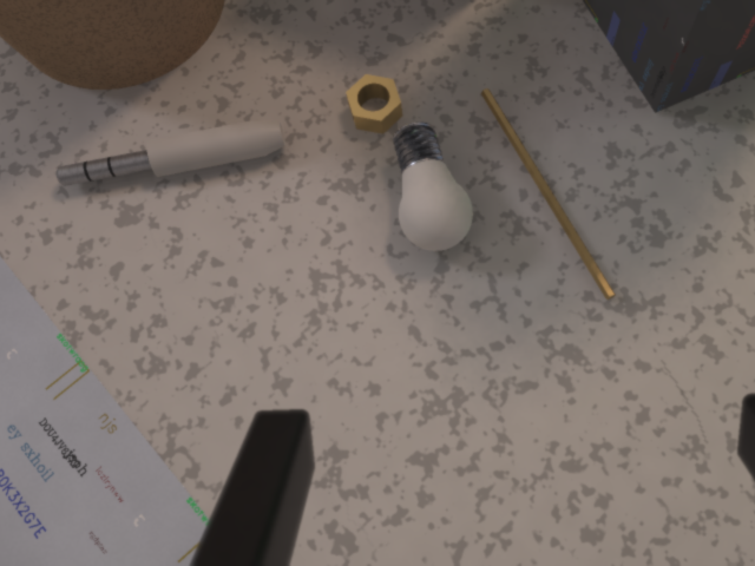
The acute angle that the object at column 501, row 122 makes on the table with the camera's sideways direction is 65°.
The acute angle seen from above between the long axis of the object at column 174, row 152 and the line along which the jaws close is 10°.
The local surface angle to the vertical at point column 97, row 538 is 90°.
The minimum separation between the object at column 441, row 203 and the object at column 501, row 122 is 24 mm.
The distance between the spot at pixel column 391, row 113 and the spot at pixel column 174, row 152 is 69 mm.
